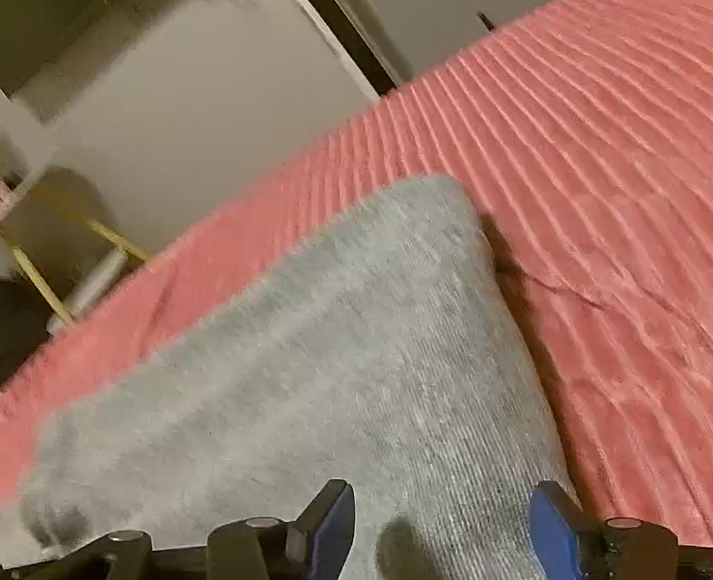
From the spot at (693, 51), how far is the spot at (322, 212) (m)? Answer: 0.281
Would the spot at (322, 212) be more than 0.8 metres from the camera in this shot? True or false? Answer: false
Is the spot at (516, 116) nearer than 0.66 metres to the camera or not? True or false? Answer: true
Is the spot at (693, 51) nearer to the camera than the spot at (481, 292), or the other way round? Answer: spot at (481, 292)
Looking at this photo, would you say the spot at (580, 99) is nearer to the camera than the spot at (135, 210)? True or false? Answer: true
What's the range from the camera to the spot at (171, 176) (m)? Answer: 2.009
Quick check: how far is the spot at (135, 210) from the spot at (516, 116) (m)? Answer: 1.906
